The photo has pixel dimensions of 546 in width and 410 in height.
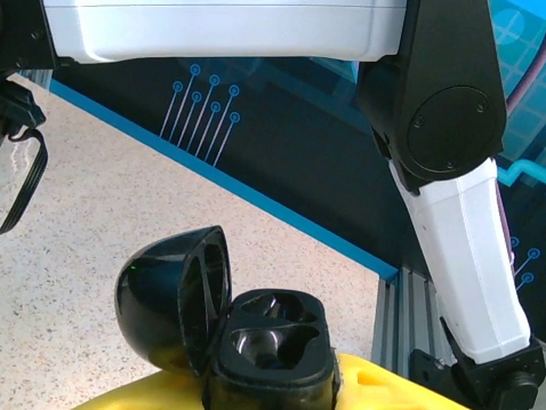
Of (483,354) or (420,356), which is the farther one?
(420,356)

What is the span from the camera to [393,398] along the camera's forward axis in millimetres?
70

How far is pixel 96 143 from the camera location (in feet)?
2.168

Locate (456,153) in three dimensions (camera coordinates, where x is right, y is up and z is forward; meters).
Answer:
(0.105, 0.029, 0.258)

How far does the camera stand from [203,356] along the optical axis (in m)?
0.074

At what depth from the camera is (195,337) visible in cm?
7.2

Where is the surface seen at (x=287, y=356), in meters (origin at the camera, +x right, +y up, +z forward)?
(0.003, -0.027, 0.078)

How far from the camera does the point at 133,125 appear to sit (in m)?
0.789

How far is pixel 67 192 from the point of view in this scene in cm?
53.0

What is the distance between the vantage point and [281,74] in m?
0.701

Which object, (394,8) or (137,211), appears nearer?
(394,8)

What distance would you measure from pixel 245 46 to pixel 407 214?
1.796ft

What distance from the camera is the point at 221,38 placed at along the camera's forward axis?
0.769ft

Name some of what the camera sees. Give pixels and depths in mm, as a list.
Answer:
- black charging case [271,347]: 77 mm

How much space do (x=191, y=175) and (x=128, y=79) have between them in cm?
22.0

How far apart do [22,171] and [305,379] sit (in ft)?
1.830

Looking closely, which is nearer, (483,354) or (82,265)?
(483,354)

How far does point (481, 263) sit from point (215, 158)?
1.751ft
